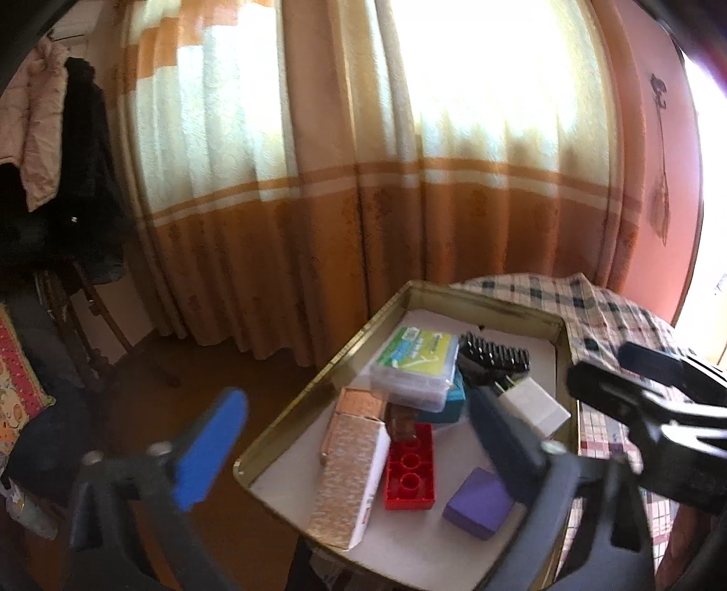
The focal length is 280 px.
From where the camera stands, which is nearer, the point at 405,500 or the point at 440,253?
the point at 405,500

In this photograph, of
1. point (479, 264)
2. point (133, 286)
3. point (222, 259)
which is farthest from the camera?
point (133, 286)

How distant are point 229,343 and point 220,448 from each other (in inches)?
54.30

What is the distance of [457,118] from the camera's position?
532 mm

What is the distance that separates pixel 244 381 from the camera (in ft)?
3.652

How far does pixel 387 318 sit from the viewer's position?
0.984 ft

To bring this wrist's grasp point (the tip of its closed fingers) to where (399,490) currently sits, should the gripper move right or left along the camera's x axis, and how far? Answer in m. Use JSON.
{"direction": "right", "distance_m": 0.028}

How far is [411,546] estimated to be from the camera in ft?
0.414

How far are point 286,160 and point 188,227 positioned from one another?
23.19 inches

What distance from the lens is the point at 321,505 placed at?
0.118 metres

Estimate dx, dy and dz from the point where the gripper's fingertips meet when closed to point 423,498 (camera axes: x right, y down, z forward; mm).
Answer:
(42, 80, 8)

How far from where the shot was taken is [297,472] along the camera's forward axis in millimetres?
175

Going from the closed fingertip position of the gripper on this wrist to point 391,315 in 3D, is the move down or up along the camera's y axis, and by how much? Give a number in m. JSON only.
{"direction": "up", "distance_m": 0.030}

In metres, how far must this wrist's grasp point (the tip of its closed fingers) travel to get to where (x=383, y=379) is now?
0.048

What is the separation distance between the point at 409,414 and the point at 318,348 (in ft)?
2.577

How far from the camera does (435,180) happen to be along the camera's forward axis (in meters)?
0.598

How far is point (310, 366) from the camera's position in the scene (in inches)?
45.06

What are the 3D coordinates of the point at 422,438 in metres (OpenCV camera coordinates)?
(0.048, 0.090, 0.178)

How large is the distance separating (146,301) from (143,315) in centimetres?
11.7

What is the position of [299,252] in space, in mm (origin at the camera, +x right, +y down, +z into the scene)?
(-161, -168, 773)

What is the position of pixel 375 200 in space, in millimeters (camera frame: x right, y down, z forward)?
(55, -293, 696)

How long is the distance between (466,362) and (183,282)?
1.278 metres

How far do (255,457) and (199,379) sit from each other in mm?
1208

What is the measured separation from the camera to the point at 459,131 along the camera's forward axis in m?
0.556

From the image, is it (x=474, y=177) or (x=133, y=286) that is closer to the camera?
(x=474, y=177)

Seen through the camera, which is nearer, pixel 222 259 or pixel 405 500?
pixel 405 500

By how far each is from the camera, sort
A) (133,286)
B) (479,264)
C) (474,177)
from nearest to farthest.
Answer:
(474,177), (479,264), (133,286)
